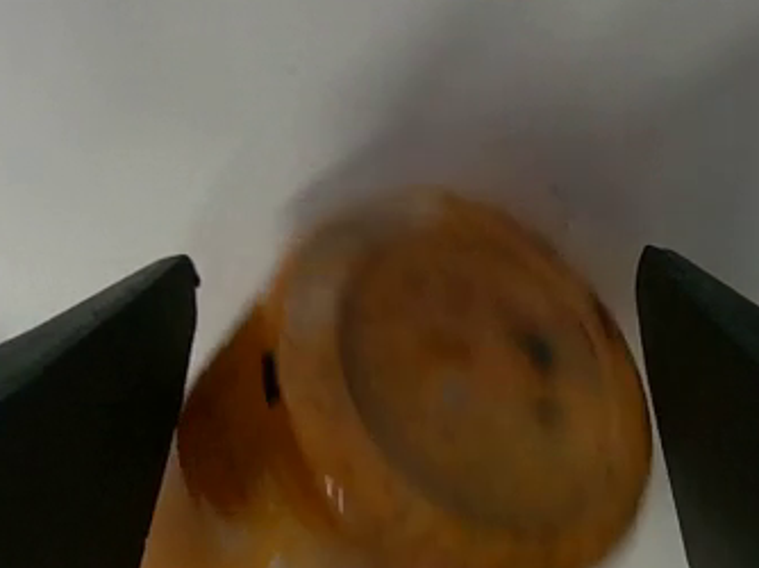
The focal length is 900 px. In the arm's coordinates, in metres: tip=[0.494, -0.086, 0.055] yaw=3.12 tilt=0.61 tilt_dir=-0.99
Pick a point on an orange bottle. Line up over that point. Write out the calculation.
Orange bottle: pixel (410, 455)
Spot straight below the gripper: (416, 270)
Offset right in the picture: about 0.016 m
Offset up in the picture: about -0.002 m
Picture right, in the arm's axes = (cos(yaw), sin(yaw)) = (cos(3.12), sin(3.12)) = (-1.000, 0.022)
Picture up, in the arm's axes = (-sin(yaw), cos(yaw)) = (-0.022, -1.000)
Move = offset right * picture right + offset up * picture up = 0.016 * (-1.000, 0.022) + (-0.002) * (-0.022, -1.000) = (-0.016, 0.002) m
Goal = tip + move = (0.494, -0.086) + (-0.016, 0.002) = (0.478, -0.084) m
Distance to move = sqrt((-0.016)^2 + 0.002^2) = 0.016 m
Lined up before the move (within 0.02 m)? 0.016 < 0.02, so yes
